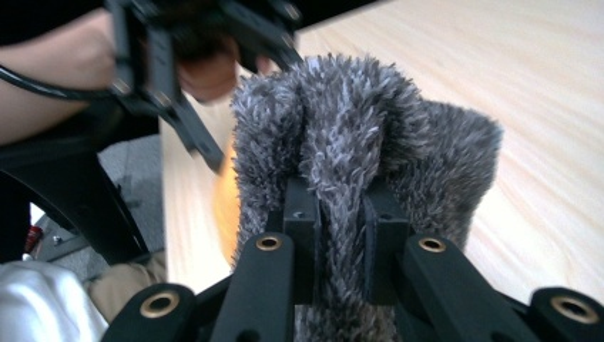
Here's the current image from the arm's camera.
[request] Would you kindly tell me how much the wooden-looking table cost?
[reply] Sorry, the photo can't tell me that.
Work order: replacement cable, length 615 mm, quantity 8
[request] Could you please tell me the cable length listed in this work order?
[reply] 615 mm
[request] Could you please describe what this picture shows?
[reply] A black gripper holds a fuzzy grey item over a pale wood-look tabletop, with a blurry orange-yellow object, a person's hand and other black mechanical parts behind it.
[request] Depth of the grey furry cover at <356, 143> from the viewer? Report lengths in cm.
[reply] 7.6 centimeters
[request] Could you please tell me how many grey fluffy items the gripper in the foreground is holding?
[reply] The gripper is holding one grey fluffy item.
